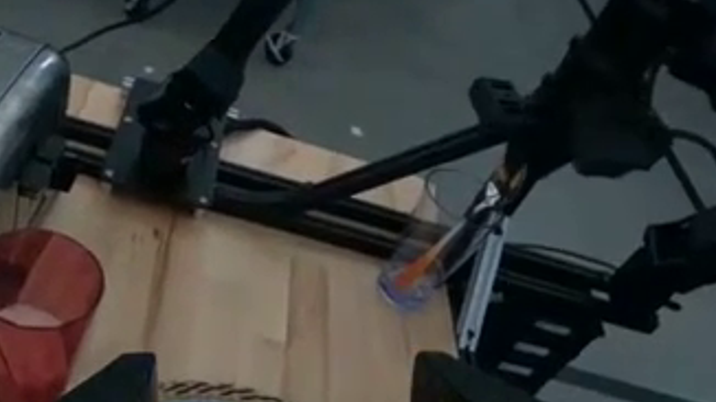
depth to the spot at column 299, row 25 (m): 3.16
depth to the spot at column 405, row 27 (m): 3.72
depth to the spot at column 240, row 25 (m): 0.67
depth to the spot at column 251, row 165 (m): 0.90
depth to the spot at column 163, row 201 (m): 0.79
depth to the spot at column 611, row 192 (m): 3.31
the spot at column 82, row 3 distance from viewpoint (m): 2.73
